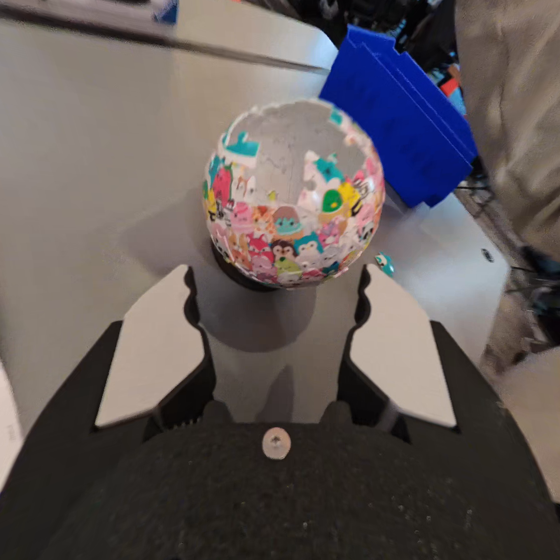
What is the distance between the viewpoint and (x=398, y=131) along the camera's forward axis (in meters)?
0.371

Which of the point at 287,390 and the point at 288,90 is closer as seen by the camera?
the point at 287,390

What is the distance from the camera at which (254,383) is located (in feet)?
0.597

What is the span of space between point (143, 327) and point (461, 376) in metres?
0.101

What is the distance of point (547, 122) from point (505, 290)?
2.750 m

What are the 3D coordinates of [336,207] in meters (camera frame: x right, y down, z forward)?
(0.029, -0.038, 0.123)

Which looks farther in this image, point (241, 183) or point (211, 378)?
point (241, 183)

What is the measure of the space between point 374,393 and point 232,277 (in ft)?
0.533

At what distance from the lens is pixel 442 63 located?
1.467 m

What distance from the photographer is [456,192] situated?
8.620 feet

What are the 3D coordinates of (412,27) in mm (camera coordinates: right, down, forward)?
(1725, -3295, 3064)

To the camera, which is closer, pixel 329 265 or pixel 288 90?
pixel 329 265

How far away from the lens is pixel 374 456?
47 millimetres

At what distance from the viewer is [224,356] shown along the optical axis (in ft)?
0.590

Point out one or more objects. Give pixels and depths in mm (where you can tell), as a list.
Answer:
- ball (292, 194): 118 mm
- dark stand (242, 277)
- table (91, 181): 188 mm

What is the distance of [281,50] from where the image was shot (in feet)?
1.476

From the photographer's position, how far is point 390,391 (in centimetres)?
6.3

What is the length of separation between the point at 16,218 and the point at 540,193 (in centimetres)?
43.0
